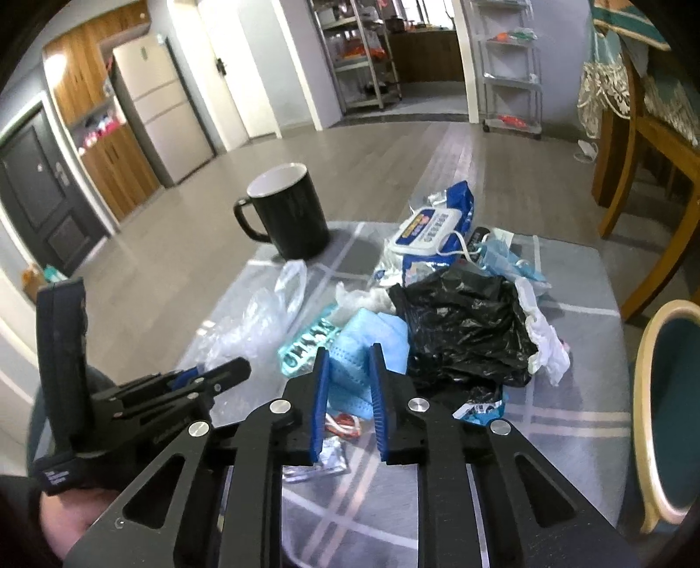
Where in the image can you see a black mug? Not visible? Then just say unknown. (288, 209)
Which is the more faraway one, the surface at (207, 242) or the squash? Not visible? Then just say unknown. unknown
